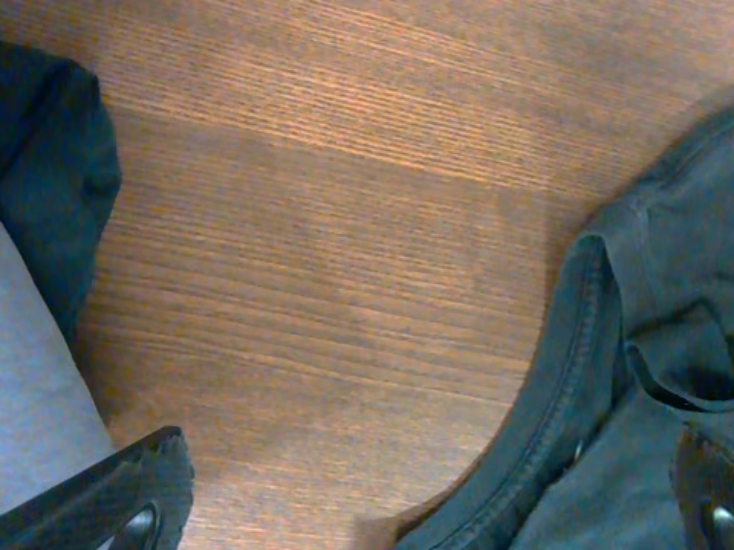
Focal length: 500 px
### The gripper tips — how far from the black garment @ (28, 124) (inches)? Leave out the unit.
7.0

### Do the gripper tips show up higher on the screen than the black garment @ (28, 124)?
no

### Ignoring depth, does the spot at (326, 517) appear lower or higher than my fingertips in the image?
lower

